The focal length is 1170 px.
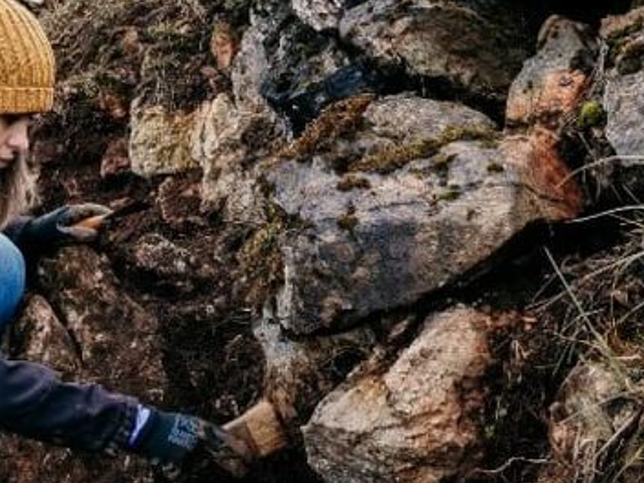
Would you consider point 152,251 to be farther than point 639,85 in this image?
Yes

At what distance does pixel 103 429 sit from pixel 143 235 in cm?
104

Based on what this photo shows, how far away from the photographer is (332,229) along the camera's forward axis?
2.54 m

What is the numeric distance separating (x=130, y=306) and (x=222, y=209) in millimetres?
385

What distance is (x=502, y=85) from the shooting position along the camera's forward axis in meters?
2.82

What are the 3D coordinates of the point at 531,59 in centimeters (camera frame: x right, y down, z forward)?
(48, -42, 276)

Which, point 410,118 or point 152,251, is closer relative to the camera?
point 410,118

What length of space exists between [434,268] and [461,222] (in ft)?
0.36

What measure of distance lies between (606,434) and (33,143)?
2.33 m

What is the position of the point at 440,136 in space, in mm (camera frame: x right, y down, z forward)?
(258, -234, 2622)

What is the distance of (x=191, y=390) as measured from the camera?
3.07 meters

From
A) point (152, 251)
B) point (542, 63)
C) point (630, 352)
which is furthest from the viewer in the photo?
point (152, 251)

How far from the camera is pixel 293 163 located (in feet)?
9.14

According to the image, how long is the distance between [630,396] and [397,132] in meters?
0.84

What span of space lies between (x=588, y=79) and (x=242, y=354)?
111 cm

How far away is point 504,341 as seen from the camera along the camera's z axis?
2445mm

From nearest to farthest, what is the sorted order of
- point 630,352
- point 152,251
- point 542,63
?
point 630,352 < point 542,63 < point 152,251

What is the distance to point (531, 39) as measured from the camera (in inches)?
113

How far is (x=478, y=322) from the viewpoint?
2.46m

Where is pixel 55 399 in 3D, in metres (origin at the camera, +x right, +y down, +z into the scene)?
(-0.56, 0.34, 2.45)

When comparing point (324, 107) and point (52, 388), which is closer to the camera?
point (52, 388)

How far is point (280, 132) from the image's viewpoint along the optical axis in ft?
10.7

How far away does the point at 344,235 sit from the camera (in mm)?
2525
